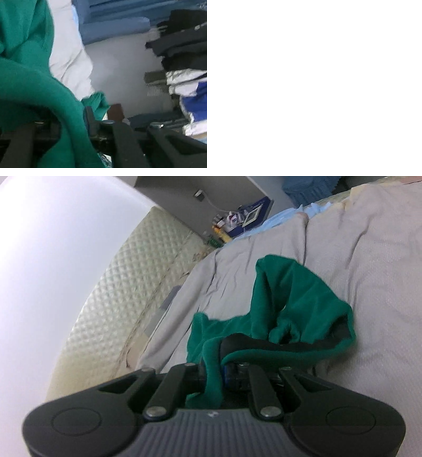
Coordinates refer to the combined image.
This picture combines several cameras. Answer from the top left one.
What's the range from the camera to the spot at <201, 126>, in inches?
Along the camera's viewing axis, the spot at <201, 126> is 68.5 in out.
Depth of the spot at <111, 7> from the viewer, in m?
From the lens, the spot at <111, 7> is about 2.498 m away.
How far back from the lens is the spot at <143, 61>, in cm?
The z-distance from the camera to the spot at <143, 61> is 271.1 cm.
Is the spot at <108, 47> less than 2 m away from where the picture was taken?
No.
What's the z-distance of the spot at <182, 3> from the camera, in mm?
The spot at <182, 3> lies at roughly 2289 mm from the camera.
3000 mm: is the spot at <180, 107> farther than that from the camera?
No.
